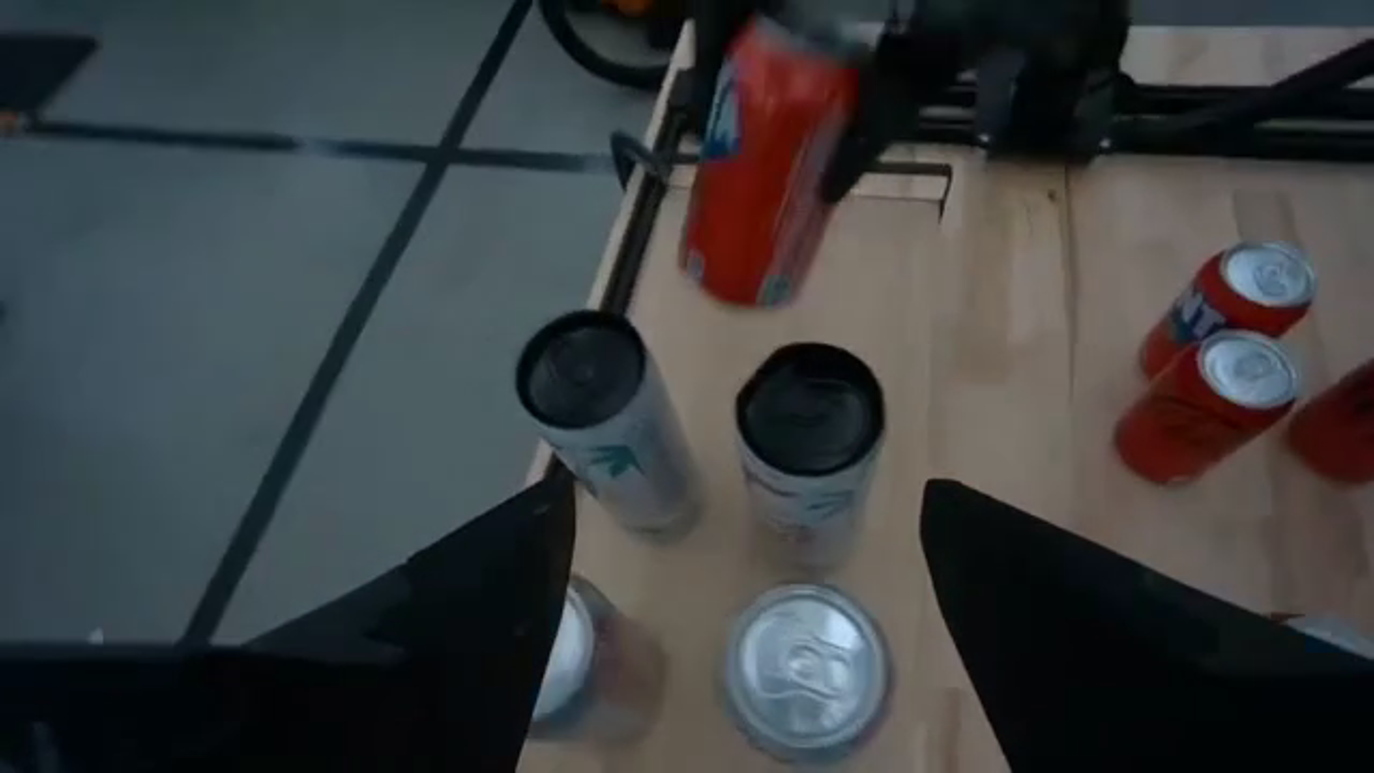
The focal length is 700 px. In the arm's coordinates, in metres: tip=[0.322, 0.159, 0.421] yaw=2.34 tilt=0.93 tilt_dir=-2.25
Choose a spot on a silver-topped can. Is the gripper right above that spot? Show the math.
Silver-topped can: pixel (806, 666)
Where the gripper would land: (801, 688)
Gap right in the picture: about 0.003 m
Gap up in the picture: about 0.007 m
Picture right, in the arm's axes = (cos(yaw), sin(yaw)) = (cos(2.34), sin(2.34)) = (-0.696, 0.718)
Picture up, in the arm's axes = (-sin(yaw), cos(yaw)) = (-0.718, -0.696)
Move = gap right * picture right + gap up * picture up = 0.003 * (-0.696, 0.718) + 0.007 * (-0.718, -0.696) = (-0.007, -0.003) m
New position = tip + move = (0.322, 0.159) + (-0.007, -0.003) = (0.315, 0.156) m
Length of the move = sqrt((-0.007)^2 + (-0.003)^2) = 0.008 m
Lined up (within 0.02 m)? 0.008 < 0.02, so yes
